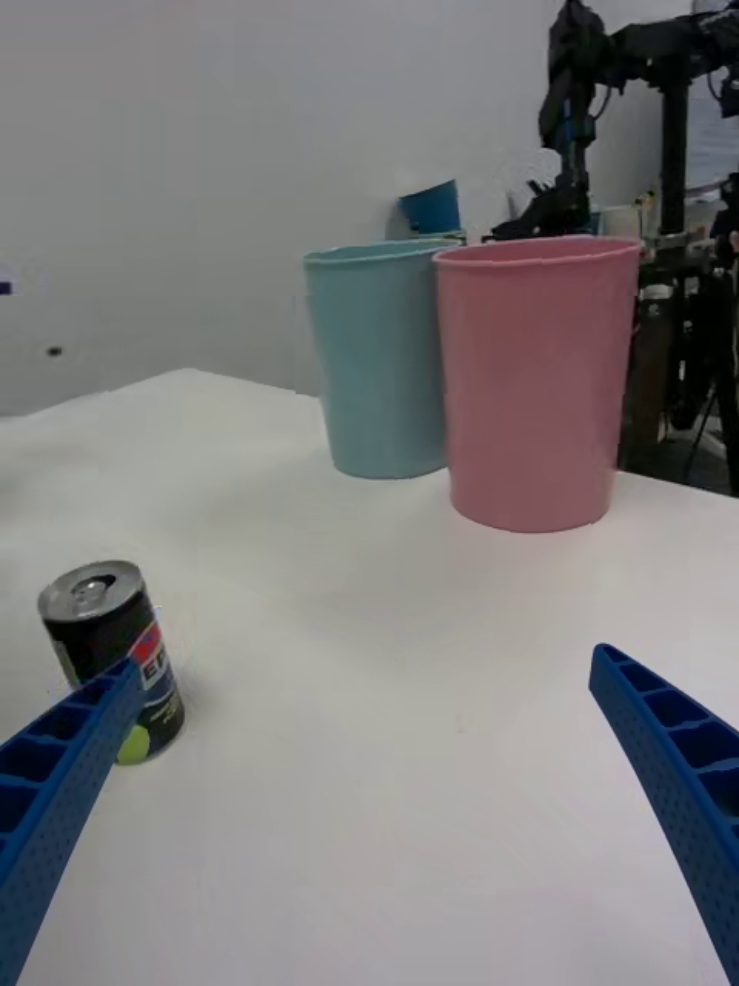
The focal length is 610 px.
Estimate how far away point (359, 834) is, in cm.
28.5
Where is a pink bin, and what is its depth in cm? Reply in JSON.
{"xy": [535, 361], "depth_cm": 44.7}
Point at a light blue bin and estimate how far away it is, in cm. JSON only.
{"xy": [376, 330], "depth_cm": 56.7}
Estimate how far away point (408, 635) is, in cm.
41.2
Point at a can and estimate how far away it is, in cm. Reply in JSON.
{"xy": [88, 621], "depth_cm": 29.2}
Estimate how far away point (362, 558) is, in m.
0.51
